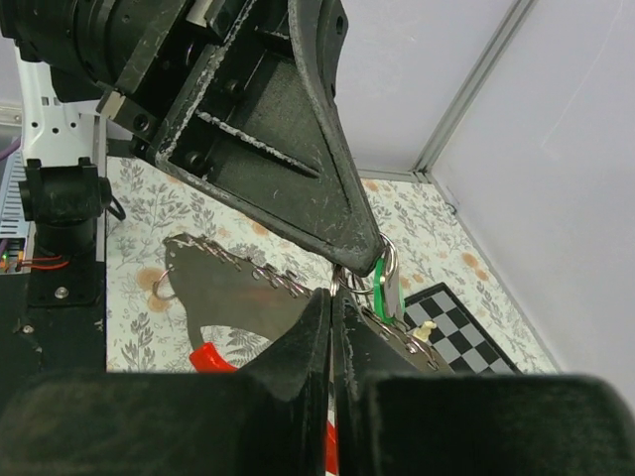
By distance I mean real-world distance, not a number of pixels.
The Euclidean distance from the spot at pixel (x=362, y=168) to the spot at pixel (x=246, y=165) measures 86.8 cm.
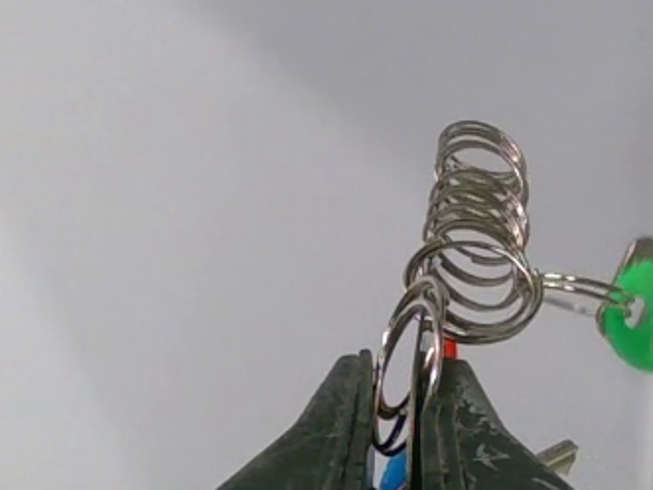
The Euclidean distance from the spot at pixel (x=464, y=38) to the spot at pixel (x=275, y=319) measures 33.2 cm.
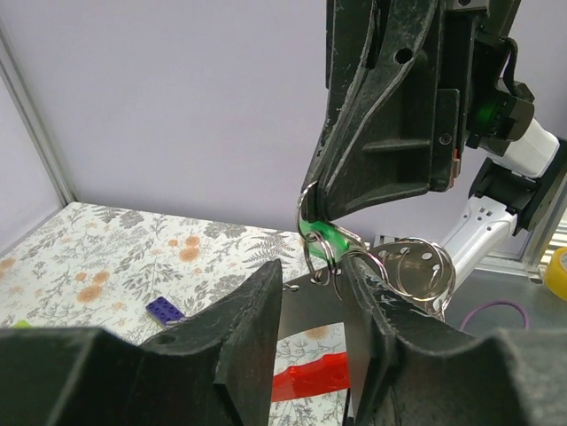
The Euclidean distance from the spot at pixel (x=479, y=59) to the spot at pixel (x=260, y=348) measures 26.0 cm.
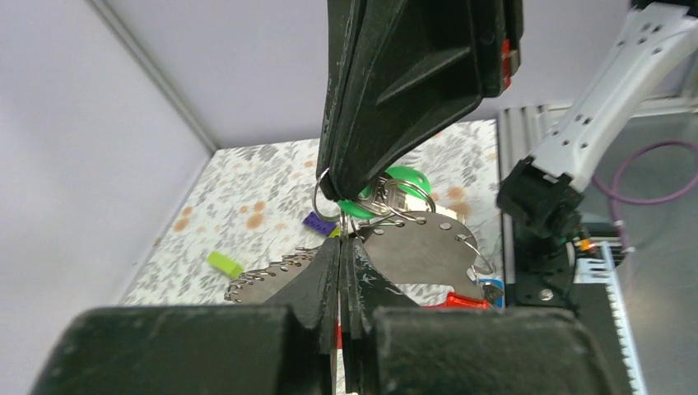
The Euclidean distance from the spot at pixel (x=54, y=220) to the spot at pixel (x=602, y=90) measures 84.8 cm.
